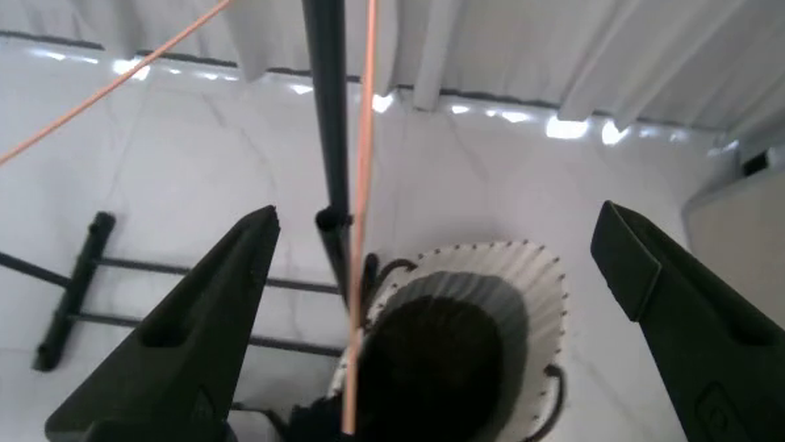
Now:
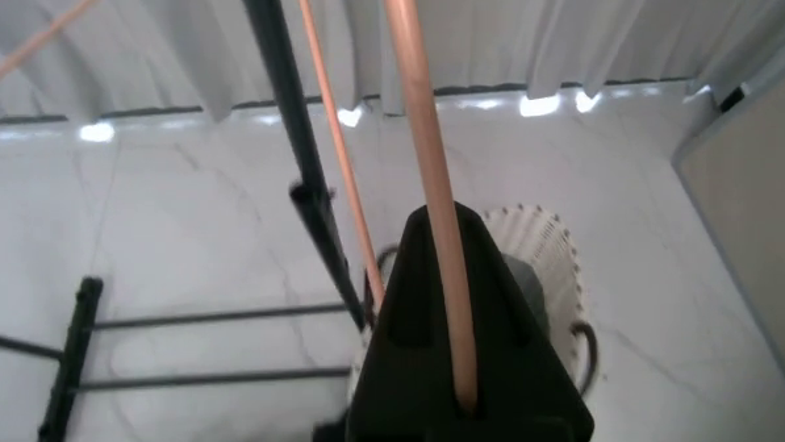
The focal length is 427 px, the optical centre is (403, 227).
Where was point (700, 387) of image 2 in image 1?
[654, 431]
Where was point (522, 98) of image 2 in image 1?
[552, 117]
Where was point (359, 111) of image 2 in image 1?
[390, 98]
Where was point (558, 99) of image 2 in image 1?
[586, 125]
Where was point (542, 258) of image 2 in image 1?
[534, 291]
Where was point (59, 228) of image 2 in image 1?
[81, 157]
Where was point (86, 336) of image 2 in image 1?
[92, 268]
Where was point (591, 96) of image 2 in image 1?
[619, 129]
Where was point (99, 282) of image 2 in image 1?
[112, 218]
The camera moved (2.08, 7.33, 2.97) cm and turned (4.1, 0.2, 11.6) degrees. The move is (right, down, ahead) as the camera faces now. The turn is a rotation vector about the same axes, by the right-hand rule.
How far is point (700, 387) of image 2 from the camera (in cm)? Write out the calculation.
In image 1: (654, 431)
Lens distortion: small
With the camera's turn undone = (654, 431) rotated by (-4.1, -0.2, -11.6) degrees = (700, 412)
Disparity in y = 412 − 387 = 25 px
Pixels from centre = 412 − 227 = 185 px
Depth = (focal length × move down − pixels from centre × move ahead) ÷ disparity = (427 × 7.33 − 185 × 2.97) ÷ 25 = (3129.91 − 549.45) ÷ 25 = 2580.46 ÷ 25 = 103.2 cm
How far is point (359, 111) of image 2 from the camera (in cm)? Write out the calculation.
In image 1: (390, 98)
Lens distortion: small
With the camera's turn undone = (390, 98) rotated by (-4.1, -0.2, -11.6) degrees = (367, 136)
Disparity in y = 136 − 111 = 25 px
Pixels from centre = 136 − 227 = -91 px
Depth = (focal length × move down − pixels from centre × move ahead) ÷ disparity = (427 × 7.33 − (-91) × 2.97) ÷ 25 = (3129.91 − (-270.27)) ÷ 25 = 3400.18 ÷ 25 = 136.0 cm
